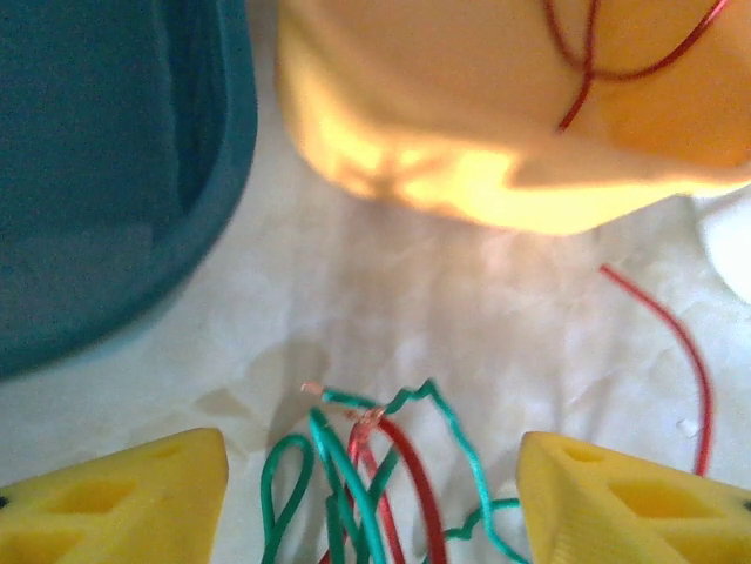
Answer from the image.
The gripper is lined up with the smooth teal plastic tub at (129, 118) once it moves 7.5 cm left and 5.6 cm up.
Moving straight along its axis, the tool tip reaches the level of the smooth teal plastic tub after 8.0 cm.
